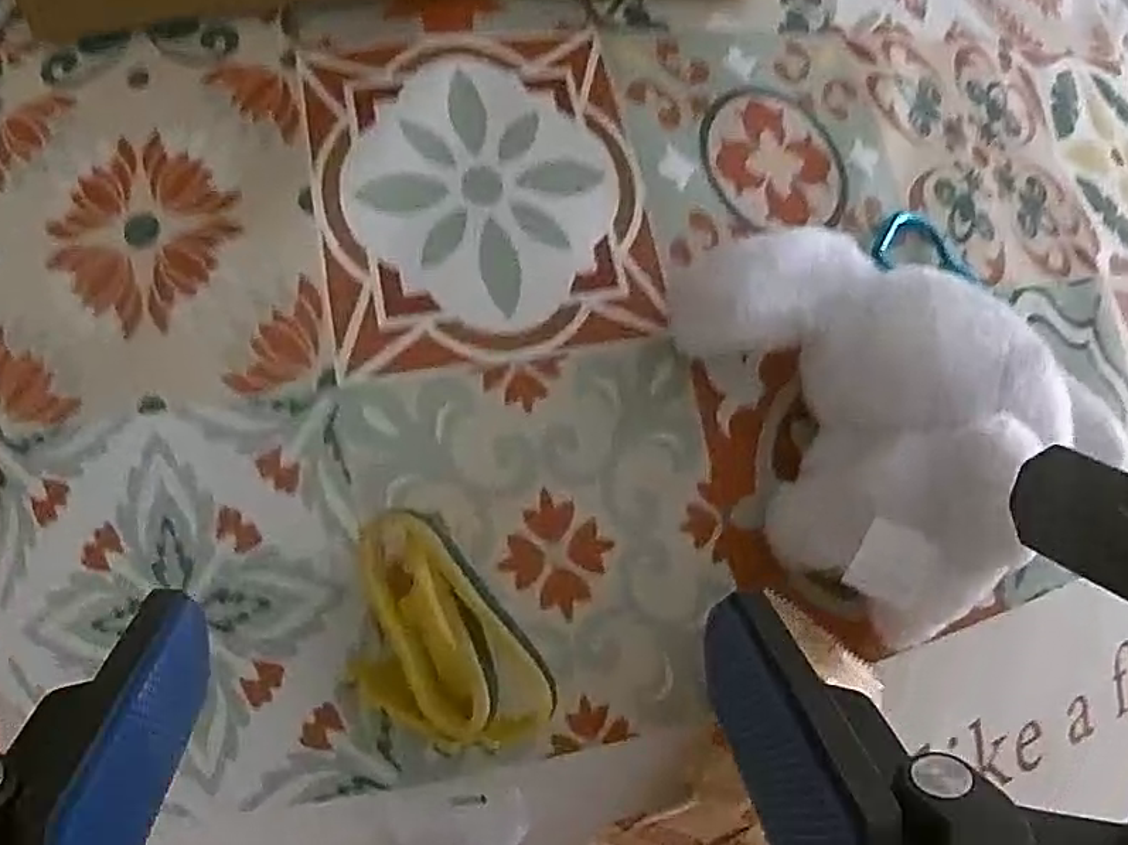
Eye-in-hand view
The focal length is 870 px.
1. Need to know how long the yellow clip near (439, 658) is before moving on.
56 millimetres.
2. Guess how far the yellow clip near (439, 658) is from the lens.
182 millimetres.
